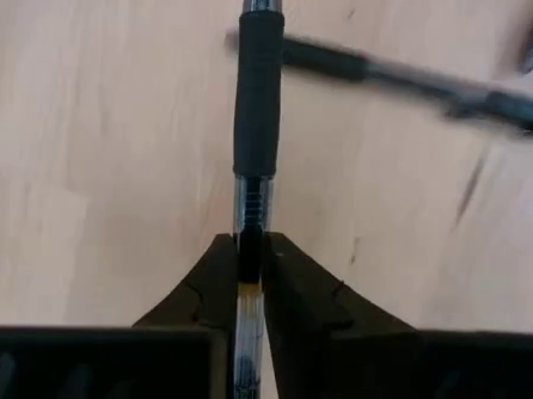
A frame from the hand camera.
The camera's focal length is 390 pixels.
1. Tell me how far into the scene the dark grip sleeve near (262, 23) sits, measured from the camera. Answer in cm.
8.7
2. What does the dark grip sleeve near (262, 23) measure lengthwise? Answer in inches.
1.5
